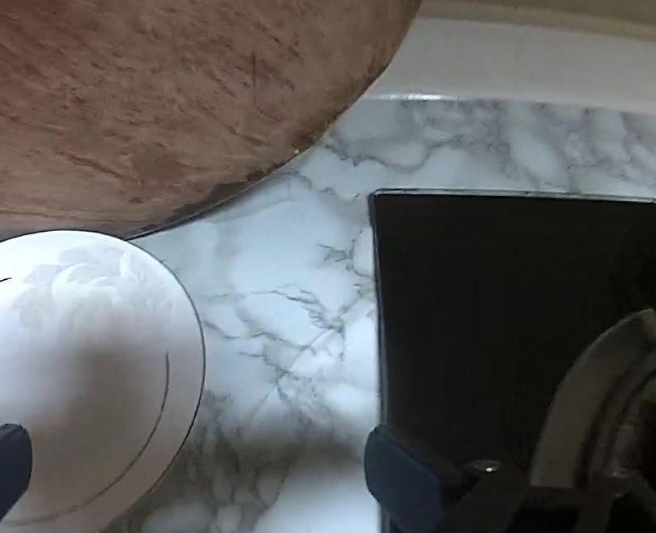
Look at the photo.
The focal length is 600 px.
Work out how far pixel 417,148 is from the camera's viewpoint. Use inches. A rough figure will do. The camera sees pixel 417,148 at a depth of 13 inches.
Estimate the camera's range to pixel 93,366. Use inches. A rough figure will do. Pixel 93,366 appears at a camera distance of 9 inches.
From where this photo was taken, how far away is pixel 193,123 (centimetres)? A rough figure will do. The camera is separated from pixel 193,123 by 23 centimetres.
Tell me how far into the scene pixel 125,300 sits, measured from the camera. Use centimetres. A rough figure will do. From the viewpoint of this photo, pixel 125,300 is 26 centimetres away.
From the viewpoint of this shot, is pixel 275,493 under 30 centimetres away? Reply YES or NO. YES
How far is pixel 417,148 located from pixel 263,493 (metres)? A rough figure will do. Pixel 263,493 lies at a distance from pixel 417,148 of about 0.20 metres.
